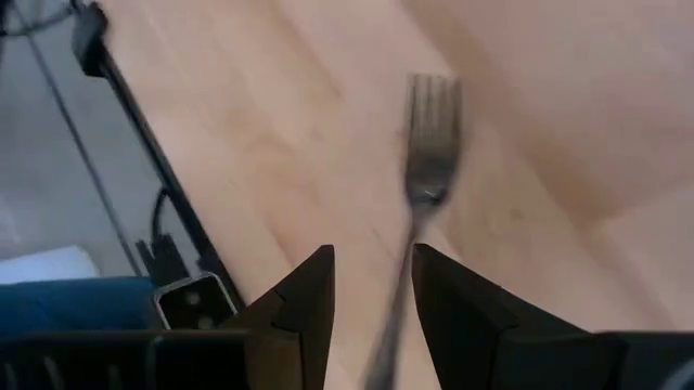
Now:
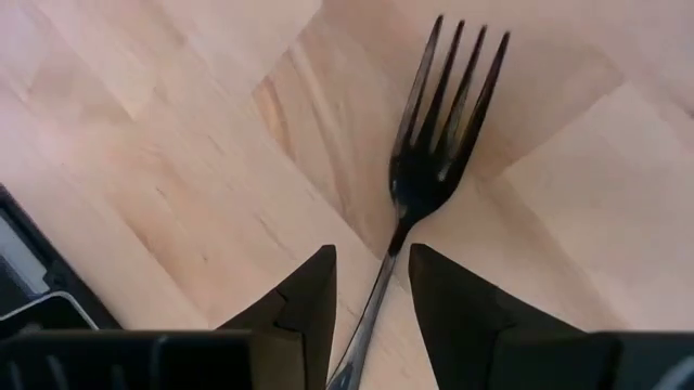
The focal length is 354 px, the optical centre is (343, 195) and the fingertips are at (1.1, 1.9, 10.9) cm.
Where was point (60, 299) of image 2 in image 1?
[212, 278]
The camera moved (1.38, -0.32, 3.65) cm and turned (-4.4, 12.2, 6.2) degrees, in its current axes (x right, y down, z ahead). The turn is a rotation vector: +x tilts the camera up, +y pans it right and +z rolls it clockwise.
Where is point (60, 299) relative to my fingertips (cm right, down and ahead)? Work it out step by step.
In image 1: (212, 278)
Lens distortion: small
Without the rotation = (212, 278) rotated by (4.4, -12.2, -6.2) degrees = (131, 276)
Parallax in x = 131 - 60 = 71 px
Pixels from centre = 131 - 343 = -212 px
Depth = (focal length × move right - pixels from centre × move ahead) / parallax = (354 × 1.38 - (-212) × 3.65) / 71 = (488.52 - (-773.8)) / 71 = 1262.32 / 71 = 17.8 cm
Right of the camera ≈ -14.5 cm
Down from the camera ≈ 5.3 cm
Offset = (right, down, depth) - fingertips = (-14.5, 5.3, 17.8) - (1.1, 1.9, 10.9) = (-15.6, 3.4, 6.9) cm
Between the fingers? no
